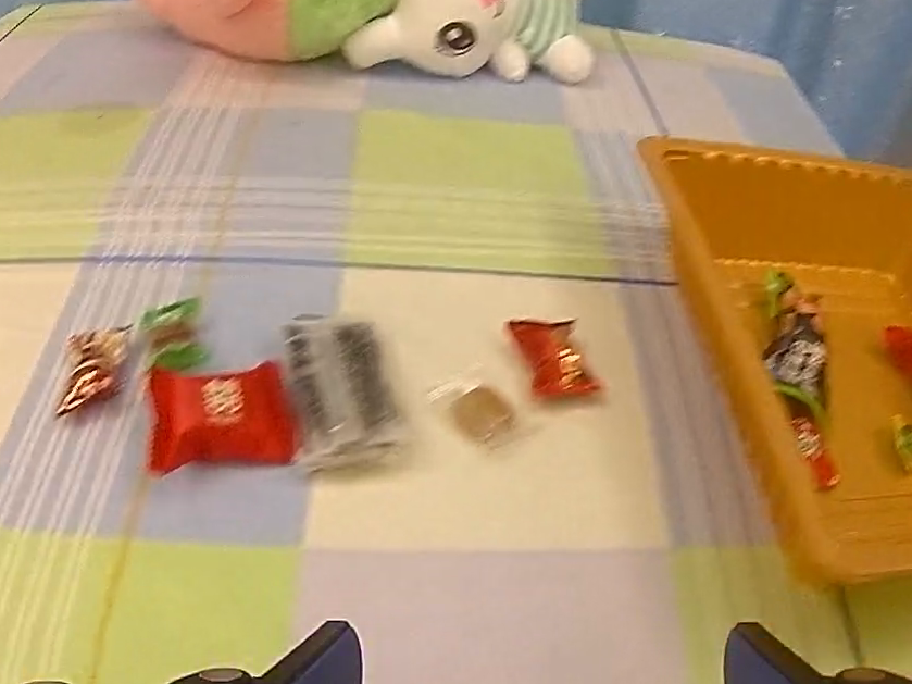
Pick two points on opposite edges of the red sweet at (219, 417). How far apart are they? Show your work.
Actual span ≈ 3.5 cm
Edges: (217, 374), (223, 461)
Span in the image = √((223 − 217)² + (461 − 374)²) = 87 px
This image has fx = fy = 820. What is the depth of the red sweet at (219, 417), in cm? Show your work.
Distance from the camera = focal length × actual span / span in the image = 820 × 3.5 / 87 = 33.0 cm
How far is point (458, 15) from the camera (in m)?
0.54
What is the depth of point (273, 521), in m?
0.31
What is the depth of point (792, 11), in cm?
81.8
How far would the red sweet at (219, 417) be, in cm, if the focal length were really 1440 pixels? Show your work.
Distance from the camera = focal length × actual span / span in the image = 1440 × 3.5 / 87 = 57.9 cm
